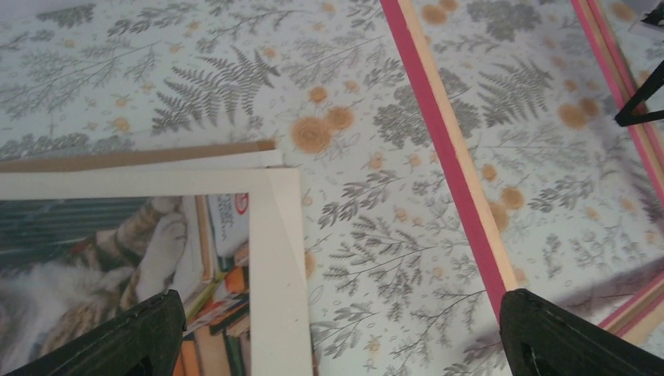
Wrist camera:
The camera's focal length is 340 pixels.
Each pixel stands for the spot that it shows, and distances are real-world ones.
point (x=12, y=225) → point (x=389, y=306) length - 33.6 cm
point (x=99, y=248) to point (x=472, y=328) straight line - 34.8 cm
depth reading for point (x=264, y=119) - 37.3 cm
